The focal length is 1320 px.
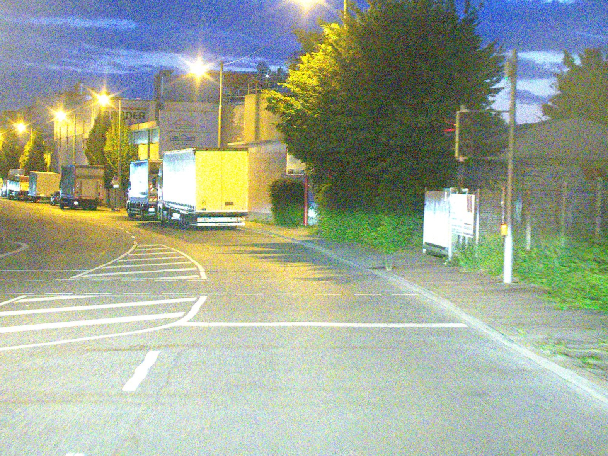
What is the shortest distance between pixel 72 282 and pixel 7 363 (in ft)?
47.3

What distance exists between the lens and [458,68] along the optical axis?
3884 cm

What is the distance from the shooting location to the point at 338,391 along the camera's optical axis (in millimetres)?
11442

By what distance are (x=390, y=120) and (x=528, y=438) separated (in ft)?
97.7

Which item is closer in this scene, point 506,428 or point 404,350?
point 506,428

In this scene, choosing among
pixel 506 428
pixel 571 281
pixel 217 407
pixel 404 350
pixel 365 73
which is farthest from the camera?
pixel 365 73

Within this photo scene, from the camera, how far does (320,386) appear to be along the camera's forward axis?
38.4ft

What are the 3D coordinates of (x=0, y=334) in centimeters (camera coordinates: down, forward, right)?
(128, 1602, -369)

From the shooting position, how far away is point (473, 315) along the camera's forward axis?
62.1ft

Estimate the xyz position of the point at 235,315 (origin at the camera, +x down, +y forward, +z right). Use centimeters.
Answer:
(127, 1947, -101)

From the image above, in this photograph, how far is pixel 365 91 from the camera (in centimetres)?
3921

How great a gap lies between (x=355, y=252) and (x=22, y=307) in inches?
838

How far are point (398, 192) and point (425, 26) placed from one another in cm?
500

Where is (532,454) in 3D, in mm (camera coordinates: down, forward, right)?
(1459, 8642, 1481)

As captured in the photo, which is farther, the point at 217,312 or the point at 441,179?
the point at 441,179

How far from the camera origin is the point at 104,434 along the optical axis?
9.06 meters

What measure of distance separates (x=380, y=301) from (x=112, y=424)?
13.6 metres

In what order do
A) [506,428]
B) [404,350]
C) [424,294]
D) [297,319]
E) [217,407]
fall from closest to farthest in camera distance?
1. [506,428]
2. [217,407]
3. [404,350]
4. [297,319]
5. [424,294]

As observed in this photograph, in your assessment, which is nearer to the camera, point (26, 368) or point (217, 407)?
point (217, 407)

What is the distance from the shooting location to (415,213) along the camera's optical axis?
1535 inches

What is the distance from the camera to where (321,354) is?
14.2 meters

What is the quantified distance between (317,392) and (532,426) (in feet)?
7.28

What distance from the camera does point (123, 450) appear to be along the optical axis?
27.8ft
